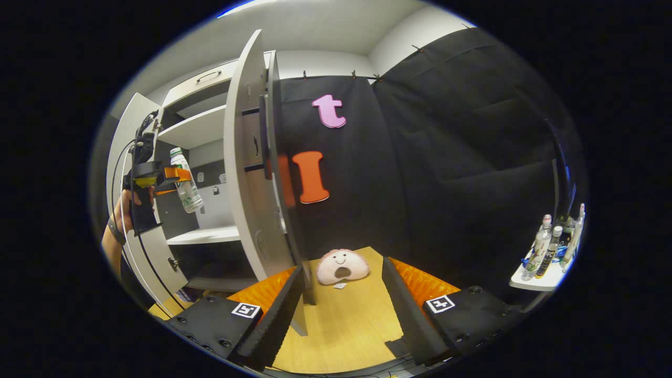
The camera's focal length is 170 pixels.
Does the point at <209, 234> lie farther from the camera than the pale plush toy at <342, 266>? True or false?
false
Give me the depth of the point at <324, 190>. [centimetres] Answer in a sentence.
The range from the camera to the point at <324, 190> is 92.1 centimetres.
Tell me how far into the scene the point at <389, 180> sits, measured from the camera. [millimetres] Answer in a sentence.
Seen from the camera, the point at <389, 180> lies at a depth of 1003 millimetres.
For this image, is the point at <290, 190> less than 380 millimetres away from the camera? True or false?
false
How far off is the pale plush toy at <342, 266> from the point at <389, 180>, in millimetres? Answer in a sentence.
The distance separating the point at <389, 180> and the pale plush toy at <342, 266> is roughly 649 millimetres.
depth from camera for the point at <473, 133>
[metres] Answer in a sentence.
The point at <473, 133> appears at a camera distance of 0.558 metres.
